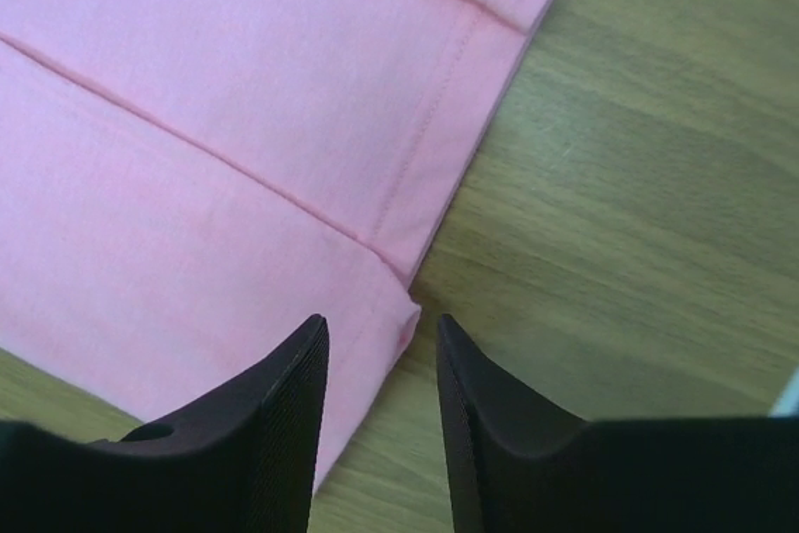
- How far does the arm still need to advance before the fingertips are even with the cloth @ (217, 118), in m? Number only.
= 0.080
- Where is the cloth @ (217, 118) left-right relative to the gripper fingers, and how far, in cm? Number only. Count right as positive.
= -5.8
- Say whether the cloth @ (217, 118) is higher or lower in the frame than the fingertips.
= higher
